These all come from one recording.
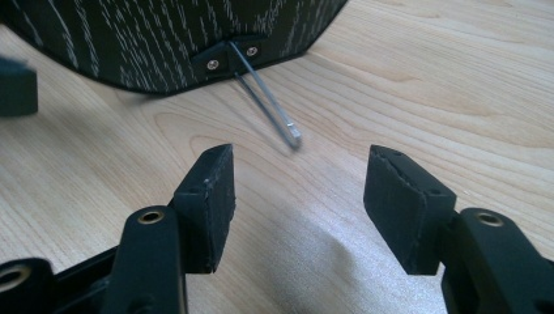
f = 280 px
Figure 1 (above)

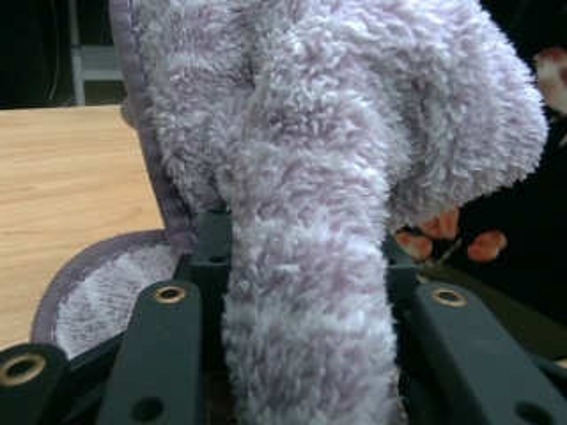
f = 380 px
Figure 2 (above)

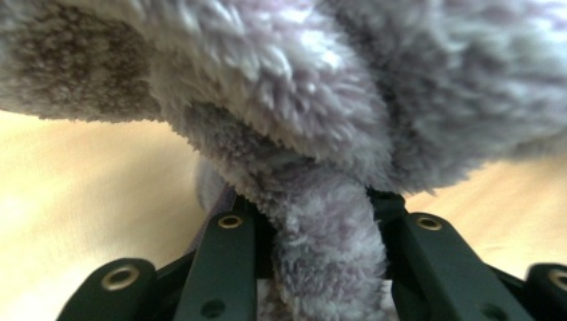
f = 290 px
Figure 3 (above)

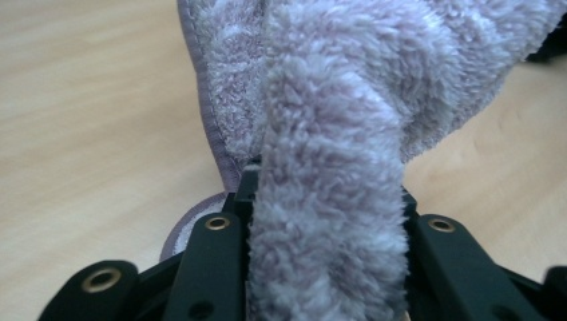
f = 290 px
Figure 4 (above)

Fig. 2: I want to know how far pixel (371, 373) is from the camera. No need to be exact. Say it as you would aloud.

sixty-five millimetres

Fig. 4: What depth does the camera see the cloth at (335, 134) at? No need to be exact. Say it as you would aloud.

sixty-seven millimetres

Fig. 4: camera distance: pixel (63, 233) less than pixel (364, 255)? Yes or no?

no

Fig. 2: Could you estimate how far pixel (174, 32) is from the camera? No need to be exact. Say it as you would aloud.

one hundred ten millimetres

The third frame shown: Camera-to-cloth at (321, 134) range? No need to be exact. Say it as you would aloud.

fifty-nine millimetres

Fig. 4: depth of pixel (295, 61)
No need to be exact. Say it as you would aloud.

sixty-eight millimetres

